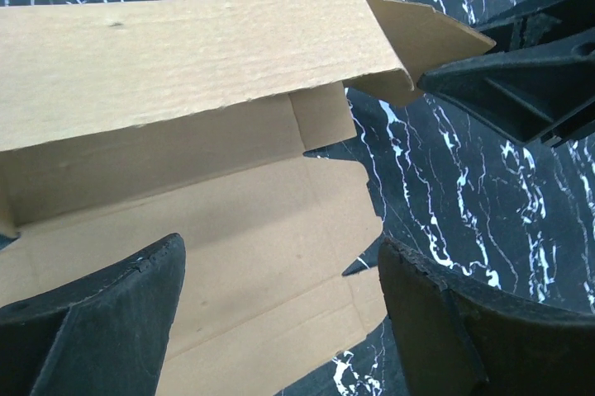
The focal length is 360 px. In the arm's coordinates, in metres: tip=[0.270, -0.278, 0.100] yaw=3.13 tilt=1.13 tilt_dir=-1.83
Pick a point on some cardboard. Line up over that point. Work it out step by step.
Cardboard: pixel (126, 73)
Where the gripper would land: (221, 252)
Gap right in the image ≈ -0.066 m
Gap up in the image ≈ 0.051 m
Image right, in the arm's axes = (cos(yaw), sin(yaw)) = (cos(3.13), sin(3.13)) = (-1.000, 0.012)
Image up, in the arm's axes = (-sin(yaw), cos(yaw)) = (-0.012, -1.000)
Move = gap right · image right + gap up · image up = -0.066 · (-1.000, 0.012) + 0.051 · (-0.012, -1.000) = (0.065, -0.052) m
Goal = tip + move = (0.270, -0.278) + (0.065, -0.052) = (0.335, -0.330) m
Length of the move = √(0.065² + (-0.052)²) = 0.083 m
Already lined up (within 0.02 m)? 0.083 ≥ 0.02, so no
